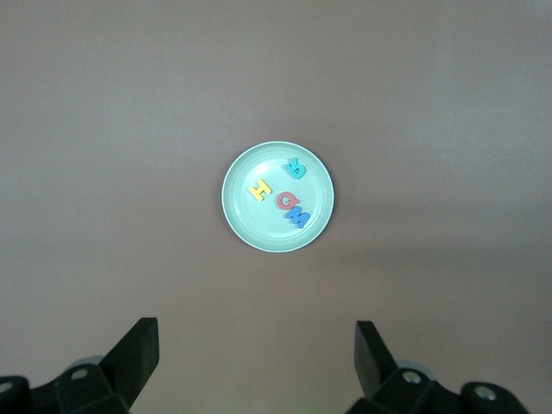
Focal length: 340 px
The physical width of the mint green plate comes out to 19.9 cm.
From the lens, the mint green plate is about 62.4 cm away.
